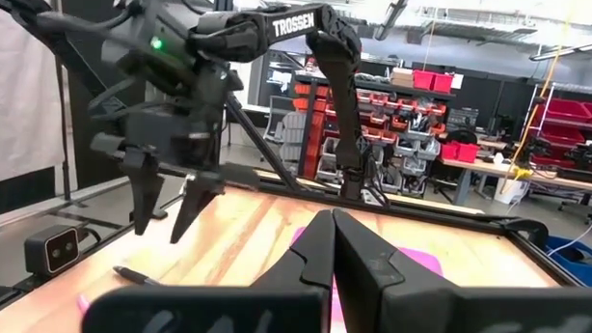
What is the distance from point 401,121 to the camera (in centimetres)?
220.6

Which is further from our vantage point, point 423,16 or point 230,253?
point 423,16

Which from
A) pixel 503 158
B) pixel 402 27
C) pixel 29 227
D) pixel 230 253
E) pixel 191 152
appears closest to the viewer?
pixel 191 152

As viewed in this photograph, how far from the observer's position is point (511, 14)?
3.83 metres

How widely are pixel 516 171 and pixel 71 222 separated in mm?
3025

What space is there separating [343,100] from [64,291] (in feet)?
1.71

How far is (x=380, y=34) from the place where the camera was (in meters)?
4.45

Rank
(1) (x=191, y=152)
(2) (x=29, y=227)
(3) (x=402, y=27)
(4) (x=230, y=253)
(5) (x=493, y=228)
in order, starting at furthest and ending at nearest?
(3) (x=402, y=27), (2) (x=29, y=227), (5) (x=493, y=228), (4) (x=230, y=253), (1) (x=191, y=152)

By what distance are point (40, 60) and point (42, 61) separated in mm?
15

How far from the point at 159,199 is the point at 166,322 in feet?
2.15

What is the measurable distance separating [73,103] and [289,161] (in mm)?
1692

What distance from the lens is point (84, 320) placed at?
3.6cm

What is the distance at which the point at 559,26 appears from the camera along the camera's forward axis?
3.78m

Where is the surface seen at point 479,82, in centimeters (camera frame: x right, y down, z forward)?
(227.4, -103.8, 380.0)

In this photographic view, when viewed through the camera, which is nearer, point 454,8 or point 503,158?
point 503,158

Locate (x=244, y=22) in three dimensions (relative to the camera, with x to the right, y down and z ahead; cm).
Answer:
(-6.1, -16.9, 36.7)

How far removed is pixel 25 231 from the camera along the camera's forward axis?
191.8 centimetres

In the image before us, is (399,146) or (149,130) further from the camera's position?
(399,146)

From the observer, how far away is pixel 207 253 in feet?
1.55

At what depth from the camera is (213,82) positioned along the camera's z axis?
14.06 inches

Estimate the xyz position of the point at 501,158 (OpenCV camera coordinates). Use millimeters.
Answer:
(1498, -56, 2227)

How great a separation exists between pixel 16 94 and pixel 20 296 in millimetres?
2159

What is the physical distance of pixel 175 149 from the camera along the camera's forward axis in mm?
302
